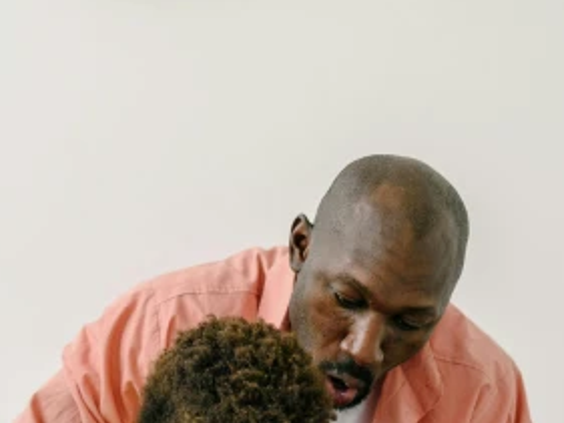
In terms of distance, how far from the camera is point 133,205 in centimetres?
225

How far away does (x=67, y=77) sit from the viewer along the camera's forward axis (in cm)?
221

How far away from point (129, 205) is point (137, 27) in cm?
28

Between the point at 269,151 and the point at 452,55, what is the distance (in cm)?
33

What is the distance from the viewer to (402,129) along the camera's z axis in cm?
235

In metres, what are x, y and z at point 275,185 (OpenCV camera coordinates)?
(-0.01, -0.04, 2.30)

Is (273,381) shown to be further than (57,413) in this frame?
No

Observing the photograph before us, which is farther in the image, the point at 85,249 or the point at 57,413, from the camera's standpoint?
the point at 85,249

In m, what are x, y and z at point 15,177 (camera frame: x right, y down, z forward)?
(-0.41, -0.05, 2.20)

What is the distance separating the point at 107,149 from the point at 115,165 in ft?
0.09

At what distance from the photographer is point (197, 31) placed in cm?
226

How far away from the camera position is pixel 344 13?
91.5 inches

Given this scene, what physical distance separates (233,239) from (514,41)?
553 millimetres

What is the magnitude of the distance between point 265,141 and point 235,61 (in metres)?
0.13

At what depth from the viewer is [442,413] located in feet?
5.86

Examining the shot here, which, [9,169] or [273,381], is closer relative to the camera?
[273,381]

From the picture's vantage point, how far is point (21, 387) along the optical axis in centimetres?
222

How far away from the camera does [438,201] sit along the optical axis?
5.53ft

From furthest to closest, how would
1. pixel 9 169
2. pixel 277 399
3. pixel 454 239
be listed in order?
1. pixel 9 169
2. pixel 454 239
3. pixel 277 399

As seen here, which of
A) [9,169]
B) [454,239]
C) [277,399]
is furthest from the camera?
[9,169]

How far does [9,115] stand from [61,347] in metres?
0.37

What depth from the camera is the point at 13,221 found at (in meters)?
2.21

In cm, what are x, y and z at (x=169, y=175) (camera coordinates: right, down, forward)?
(-18, -6, 226)
